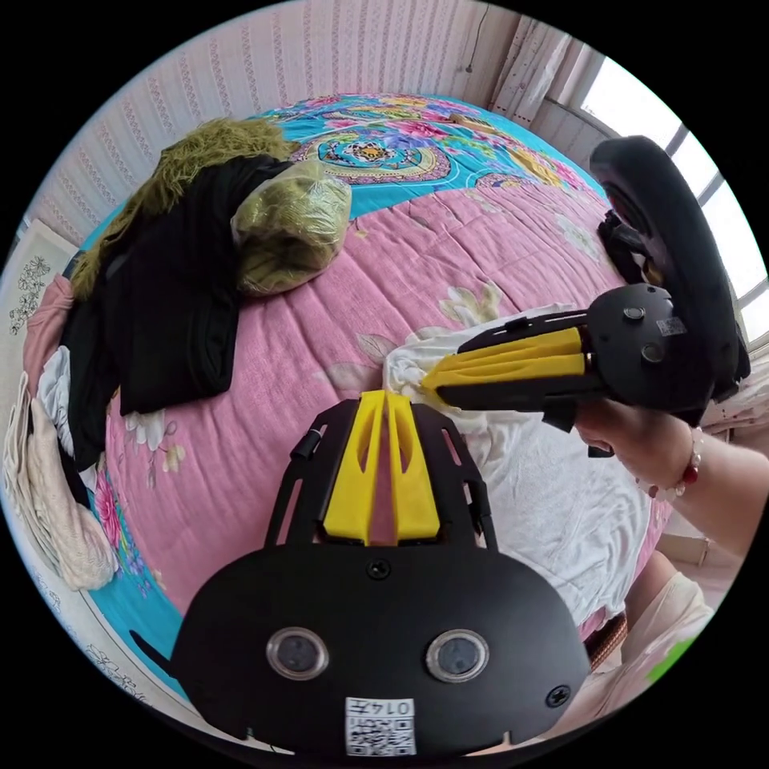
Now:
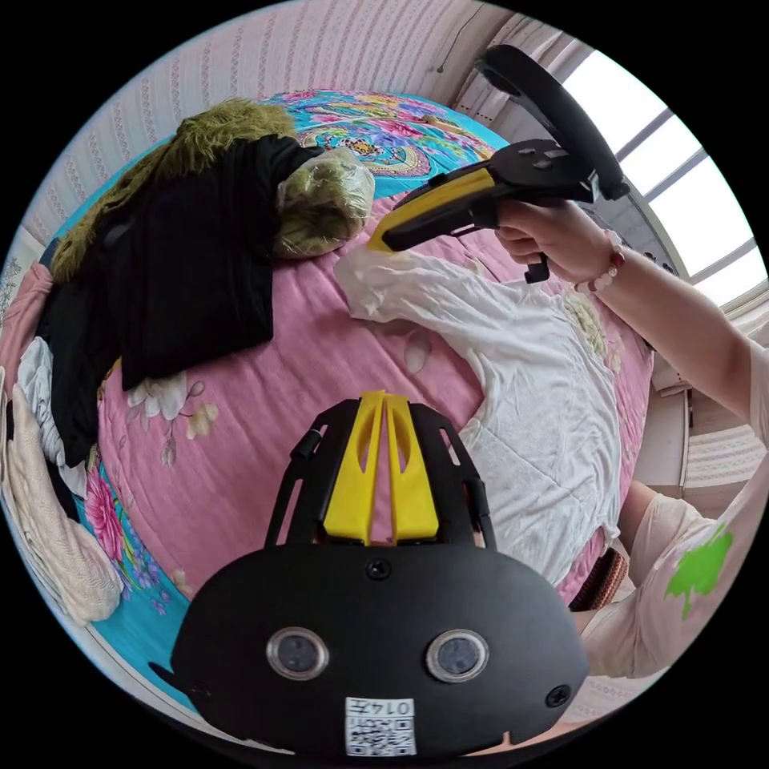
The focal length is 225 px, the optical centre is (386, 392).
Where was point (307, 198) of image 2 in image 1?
[260, 228]
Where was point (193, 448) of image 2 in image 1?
[167, 480]
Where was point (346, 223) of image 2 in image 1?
[311, 252]
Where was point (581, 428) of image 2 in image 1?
[603, 503]
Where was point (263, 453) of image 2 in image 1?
[216, 500]
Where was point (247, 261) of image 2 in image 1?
[208, 306]
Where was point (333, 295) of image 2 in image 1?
[296, 339]
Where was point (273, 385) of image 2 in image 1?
[227, 438]
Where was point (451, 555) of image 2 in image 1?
on the gripper
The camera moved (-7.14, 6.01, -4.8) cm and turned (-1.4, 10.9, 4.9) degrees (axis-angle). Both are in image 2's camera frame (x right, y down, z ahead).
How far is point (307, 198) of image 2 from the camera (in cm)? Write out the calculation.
Same point in image 1: (260, 228)
Lens distortion: too large to triangulate
Depth ≈ 17.0 cm
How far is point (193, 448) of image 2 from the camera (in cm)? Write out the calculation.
Same point in image 1: (167, 480)
Lens distortion: too large to triangulate
Depth ≈ 16.6 cm
